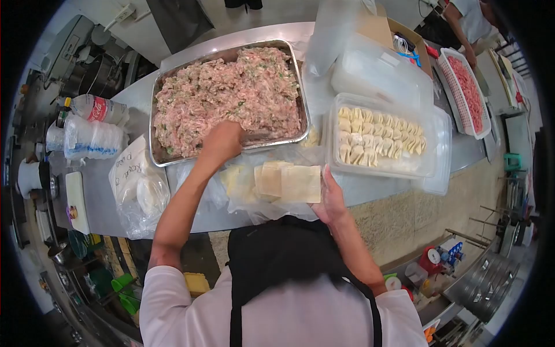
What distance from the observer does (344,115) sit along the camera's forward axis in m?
0.373

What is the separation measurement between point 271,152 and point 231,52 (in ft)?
1.205

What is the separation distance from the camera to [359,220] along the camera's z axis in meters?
1.427

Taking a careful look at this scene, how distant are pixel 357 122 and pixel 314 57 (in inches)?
9.15

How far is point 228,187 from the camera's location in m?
0.504

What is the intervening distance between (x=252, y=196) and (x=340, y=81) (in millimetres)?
420

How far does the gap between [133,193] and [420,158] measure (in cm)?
90.8

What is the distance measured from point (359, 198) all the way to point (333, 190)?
0.836ft

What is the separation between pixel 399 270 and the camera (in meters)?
1.282

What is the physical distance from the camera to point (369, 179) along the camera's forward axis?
0.514m

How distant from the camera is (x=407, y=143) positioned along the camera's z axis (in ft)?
1.230

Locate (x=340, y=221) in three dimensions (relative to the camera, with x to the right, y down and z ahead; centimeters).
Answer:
(12.9, 9.7, 33.5)

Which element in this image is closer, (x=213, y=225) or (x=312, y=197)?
(x=312, y=197)

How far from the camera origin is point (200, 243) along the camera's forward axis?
1.392 m

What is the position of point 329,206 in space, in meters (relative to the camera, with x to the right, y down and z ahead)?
(0.105, 0.066, 0.341)

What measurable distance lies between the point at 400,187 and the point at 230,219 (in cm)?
58.6

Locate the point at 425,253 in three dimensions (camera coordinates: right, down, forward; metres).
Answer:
(1.478, 0.800, 1.166)

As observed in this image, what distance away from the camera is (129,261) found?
1.503m

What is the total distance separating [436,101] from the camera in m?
0.513
